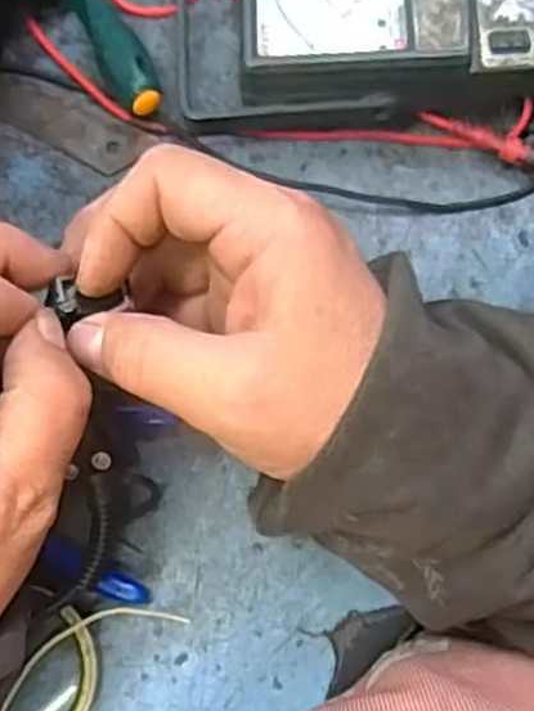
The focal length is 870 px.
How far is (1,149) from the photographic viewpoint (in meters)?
0.395

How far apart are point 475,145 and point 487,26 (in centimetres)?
4.7

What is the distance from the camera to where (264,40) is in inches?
13.89

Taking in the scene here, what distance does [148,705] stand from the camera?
0.339 meters

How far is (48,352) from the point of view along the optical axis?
26.1 centimetres

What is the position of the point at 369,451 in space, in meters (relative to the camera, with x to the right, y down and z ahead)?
(0.030, 0.029, 0.257)

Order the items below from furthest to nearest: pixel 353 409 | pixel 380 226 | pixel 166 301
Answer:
pixel 380 226 → pixel 166 301 → pixel 353 409

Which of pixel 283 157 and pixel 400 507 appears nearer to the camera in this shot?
pixel 400 507

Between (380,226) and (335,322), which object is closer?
(335,322)

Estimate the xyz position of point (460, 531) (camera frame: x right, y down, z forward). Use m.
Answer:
(0.060, 0.055, 0.267)

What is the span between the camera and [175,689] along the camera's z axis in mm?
340

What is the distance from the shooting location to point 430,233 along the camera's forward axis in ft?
1.242

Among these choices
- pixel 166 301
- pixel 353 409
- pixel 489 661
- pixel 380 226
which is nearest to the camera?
pixel 353 409

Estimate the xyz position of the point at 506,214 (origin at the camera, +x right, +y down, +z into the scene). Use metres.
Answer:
(0.102, -0.060, 0.381)

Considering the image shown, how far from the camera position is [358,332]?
262 millimetres

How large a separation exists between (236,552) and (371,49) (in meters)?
0.207

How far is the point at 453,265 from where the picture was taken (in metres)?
0.376

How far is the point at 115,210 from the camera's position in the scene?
0.892 ft

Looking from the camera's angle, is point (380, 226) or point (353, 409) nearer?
point (353, 409)

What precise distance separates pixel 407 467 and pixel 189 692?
0.151 meters

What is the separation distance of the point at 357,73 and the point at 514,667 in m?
0.228

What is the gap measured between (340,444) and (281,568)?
4.45 inches

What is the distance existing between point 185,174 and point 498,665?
189mm
